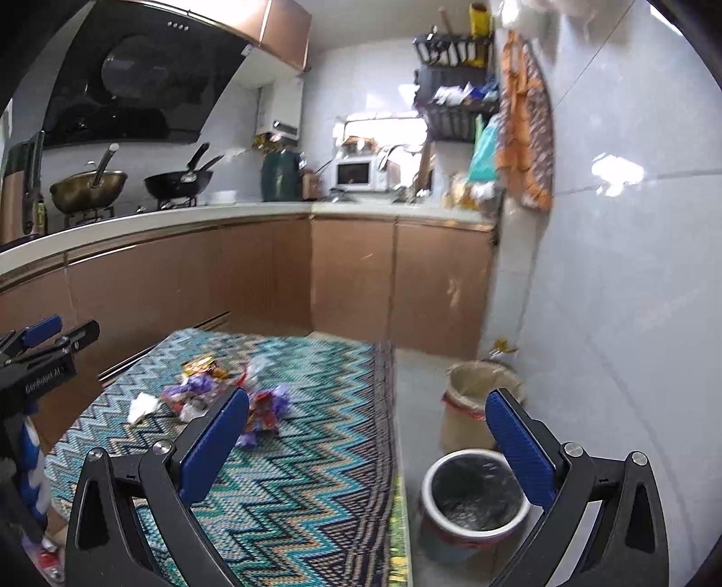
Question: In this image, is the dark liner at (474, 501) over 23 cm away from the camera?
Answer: yes

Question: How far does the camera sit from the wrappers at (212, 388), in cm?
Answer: Depth: 39.1 cm.

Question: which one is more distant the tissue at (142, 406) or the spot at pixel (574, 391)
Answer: the spot at pixel (574, 391)

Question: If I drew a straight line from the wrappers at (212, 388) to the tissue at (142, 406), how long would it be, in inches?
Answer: About 6.1 in.

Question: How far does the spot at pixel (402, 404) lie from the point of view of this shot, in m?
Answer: 1.142 m or so.

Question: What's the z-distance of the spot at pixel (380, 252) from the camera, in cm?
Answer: The spot at pixel (380, 252) sits about 130.9 cm away.

